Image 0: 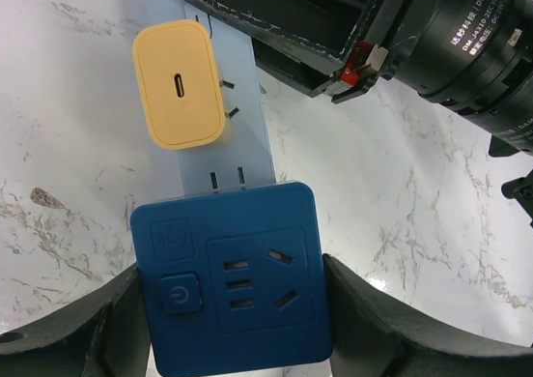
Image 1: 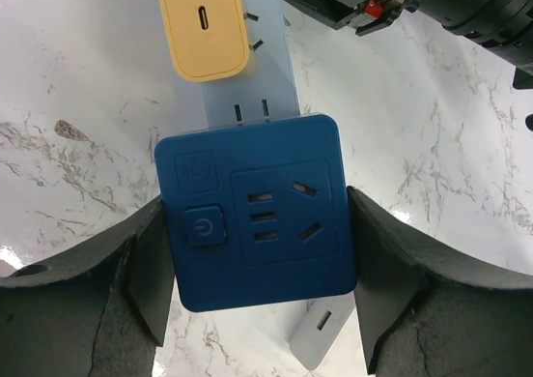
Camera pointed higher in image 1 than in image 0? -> no
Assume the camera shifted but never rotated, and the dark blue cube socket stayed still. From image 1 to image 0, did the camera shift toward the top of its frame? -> yes
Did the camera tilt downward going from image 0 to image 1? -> yes
